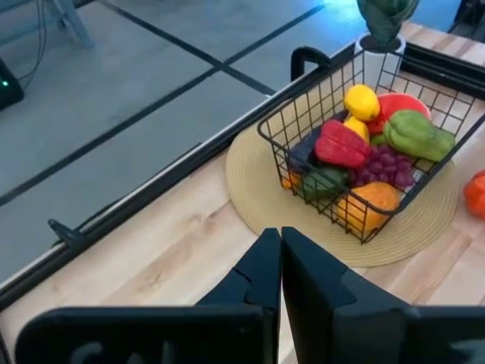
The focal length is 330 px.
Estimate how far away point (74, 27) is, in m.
2.673
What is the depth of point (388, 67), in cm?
64.6
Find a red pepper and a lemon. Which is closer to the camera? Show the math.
Red pepper: at (340, 145), depth ≈ 46.0 cm
Lemon: at (362, 101), depth ≈ 52.6 cm
Comparison: 46.0 < 52.6
Closer: red pepper
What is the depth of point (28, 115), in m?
2.229
